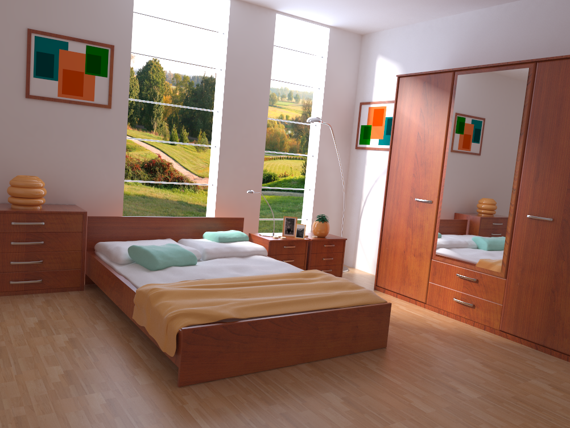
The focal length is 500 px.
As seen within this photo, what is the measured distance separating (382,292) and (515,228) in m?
1.45

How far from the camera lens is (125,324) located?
3.26 meters

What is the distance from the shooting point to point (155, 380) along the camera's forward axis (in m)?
2.52

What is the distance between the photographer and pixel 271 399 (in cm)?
242

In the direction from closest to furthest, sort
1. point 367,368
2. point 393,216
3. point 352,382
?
point 352,382 < point 367,368 < point 393,216

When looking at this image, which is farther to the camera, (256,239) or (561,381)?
(256,239)

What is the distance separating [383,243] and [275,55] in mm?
3628

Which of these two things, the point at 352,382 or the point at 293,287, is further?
the point at 293,287

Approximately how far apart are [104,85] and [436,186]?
288 centimetres

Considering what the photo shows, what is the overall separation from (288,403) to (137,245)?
173 centimetres

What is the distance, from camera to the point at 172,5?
255 inches

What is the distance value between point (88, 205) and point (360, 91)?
10.3ft

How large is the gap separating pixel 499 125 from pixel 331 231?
246cm

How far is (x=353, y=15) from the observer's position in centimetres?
492

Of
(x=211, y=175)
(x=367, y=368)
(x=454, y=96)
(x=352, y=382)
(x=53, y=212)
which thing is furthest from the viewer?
(x=211, y=175)

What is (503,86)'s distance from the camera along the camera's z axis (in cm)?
370

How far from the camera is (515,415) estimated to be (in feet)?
8.14

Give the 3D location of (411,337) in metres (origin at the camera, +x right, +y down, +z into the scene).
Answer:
(0.88, 0.86, 3.51)

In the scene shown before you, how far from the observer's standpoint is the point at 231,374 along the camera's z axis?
2.62 m

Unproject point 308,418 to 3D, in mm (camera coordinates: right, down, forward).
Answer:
(104, 924, 2276)

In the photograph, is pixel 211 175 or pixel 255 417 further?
pixel 211 175

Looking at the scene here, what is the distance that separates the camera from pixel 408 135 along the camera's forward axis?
4462 mm

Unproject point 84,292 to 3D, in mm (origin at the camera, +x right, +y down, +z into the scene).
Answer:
(-1538, 604, 3865)
